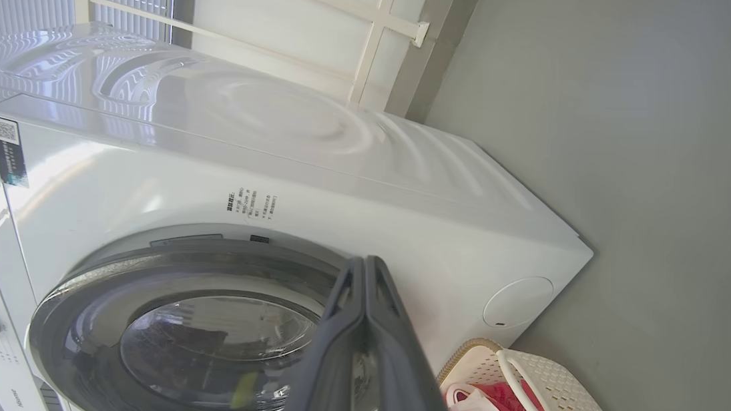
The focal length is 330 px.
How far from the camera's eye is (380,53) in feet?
3.510

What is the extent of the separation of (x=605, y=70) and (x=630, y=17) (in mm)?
78

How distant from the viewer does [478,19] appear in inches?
35.15

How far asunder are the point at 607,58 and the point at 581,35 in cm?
8.6

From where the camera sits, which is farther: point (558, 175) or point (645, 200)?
point (558, 175)

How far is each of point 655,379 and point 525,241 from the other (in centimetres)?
20.7

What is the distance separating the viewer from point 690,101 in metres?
0.378

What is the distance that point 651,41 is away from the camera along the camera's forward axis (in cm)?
43.5

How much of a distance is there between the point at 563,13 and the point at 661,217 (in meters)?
0.432

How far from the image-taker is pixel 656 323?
14.37 inches

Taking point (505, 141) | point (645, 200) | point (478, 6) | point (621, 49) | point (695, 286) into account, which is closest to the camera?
point (695, 286)

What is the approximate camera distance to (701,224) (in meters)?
0.344

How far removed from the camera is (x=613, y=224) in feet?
1.431

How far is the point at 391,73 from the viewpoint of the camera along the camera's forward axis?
1103 mm

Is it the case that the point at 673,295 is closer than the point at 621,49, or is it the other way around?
the point at 673,295

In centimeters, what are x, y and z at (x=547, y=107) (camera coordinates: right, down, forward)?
(33.1, -17.8, 59.9)

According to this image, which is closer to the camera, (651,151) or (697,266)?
(697,266)

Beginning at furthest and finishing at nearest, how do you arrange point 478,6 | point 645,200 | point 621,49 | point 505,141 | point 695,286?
1. point 478,6
2. point 505,141
3. point 621,49
4. point 645,200
5. point 695,286

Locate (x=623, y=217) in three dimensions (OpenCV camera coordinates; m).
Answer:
(0.340, 0.016, 0.427)

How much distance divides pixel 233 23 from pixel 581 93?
2.962 ft

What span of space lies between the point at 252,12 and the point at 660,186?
3.332ft

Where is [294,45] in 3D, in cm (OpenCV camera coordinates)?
(-21.4, -48.7, 98.3)

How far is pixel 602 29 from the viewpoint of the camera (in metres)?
0.517
